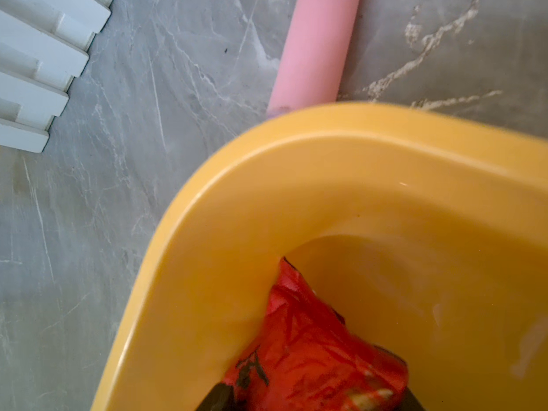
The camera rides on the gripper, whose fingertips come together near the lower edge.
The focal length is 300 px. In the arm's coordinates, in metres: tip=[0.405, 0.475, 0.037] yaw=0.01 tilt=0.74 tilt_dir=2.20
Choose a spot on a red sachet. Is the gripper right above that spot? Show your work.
Red sachet: at (317, 385)
Where the gripper would land: (306, 399)
Offset right in the picture ≈ 0.010 m
Offset up in the picture ≈ 0.011 m
Picture right, in the arm's axes = (cos(yaw), sin(yaw)) = (cos(0.01), sin(0.01)) = (1.000, 0.010)
Picture up, in the arm's axes = (-sin(yaw), cos(yaw)) = (-0.010, 1.000)
Move = offset right * picture right + offset up * picture up = 0.010 * (1.000, 0.010) + 0.011 * (-0.010, 1.000) = (0.010, 0.011) m
Goal = tip + move = (0.405, 0.475) + (0.010, 0.011) = (0.415, 0.486) m
Distance to move = sqrt(0.010^2 + 0.011^2) = 0.015 m
Lined up (within 0.02 m)? 0.015 < 0.02, so yes
